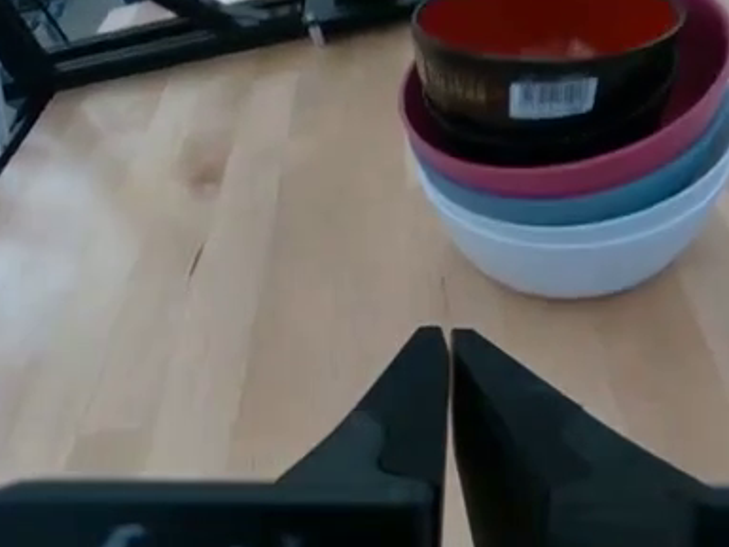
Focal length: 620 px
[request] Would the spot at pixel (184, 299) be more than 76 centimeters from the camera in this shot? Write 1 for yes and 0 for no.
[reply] 0
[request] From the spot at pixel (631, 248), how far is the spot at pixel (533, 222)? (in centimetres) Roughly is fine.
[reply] around 5 centimeters
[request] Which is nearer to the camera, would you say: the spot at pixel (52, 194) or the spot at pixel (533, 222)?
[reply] the spot at pixel (533, 222)
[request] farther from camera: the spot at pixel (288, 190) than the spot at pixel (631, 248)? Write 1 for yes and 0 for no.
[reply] 1
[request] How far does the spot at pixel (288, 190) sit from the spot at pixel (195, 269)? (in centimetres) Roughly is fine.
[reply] around 9 centimeters
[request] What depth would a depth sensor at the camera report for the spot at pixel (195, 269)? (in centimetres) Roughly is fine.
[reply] around 41 centimeters
